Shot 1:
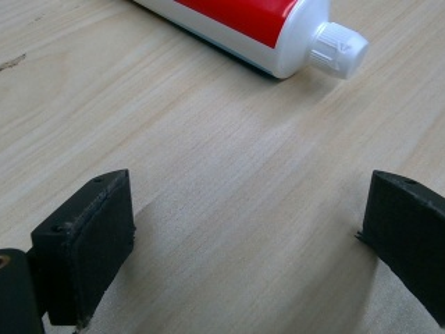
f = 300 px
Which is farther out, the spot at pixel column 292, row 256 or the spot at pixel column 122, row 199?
The spot at pixel column 292, row 256
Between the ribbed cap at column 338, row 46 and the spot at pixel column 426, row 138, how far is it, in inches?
2.1 inches
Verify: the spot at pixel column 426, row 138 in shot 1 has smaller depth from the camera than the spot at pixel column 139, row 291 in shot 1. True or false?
False
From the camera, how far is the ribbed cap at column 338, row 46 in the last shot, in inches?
4.6 inches
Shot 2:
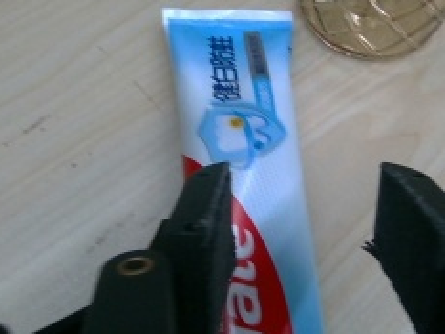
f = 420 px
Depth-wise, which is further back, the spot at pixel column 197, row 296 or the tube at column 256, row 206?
The tube at column 256, row 206
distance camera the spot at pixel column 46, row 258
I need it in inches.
6.3 inches
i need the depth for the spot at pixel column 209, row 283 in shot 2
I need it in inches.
2.9 inches
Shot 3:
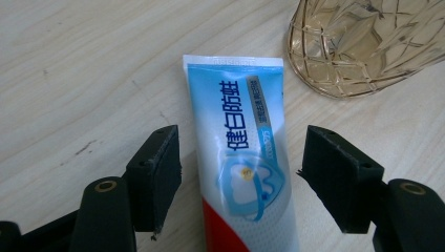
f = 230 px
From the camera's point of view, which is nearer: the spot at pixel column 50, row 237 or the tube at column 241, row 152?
The spot at pixel column 50, row 237
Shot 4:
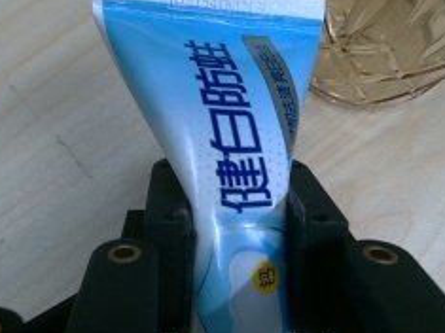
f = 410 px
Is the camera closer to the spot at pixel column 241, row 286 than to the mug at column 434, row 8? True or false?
True
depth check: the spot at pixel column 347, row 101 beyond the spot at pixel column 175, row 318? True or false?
True
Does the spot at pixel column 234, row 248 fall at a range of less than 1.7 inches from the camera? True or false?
False
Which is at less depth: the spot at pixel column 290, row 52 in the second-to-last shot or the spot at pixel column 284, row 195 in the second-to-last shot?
The spot at pixel column 284, row 195 in the second-to-last shot
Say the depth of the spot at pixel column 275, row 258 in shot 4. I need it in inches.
3.2 inches
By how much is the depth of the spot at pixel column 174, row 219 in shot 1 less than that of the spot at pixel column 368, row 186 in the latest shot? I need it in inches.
1.7 inches
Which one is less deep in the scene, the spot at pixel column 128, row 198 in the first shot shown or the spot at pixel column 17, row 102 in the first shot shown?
The spot at pixel column 128, row 198 in the first shot shown
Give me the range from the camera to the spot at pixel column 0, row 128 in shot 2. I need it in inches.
7.2 inches
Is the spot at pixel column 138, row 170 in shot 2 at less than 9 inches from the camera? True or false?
True
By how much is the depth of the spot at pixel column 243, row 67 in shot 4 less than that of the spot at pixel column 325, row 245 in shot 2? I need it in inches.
2.7 inches
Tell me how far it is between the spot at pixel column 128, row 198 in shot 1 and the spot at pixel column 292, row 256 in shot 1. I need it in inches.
2.3 inches
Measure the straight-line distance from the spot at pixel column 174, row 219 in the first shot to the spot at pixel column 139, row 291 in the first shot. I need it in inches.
1.0 inches
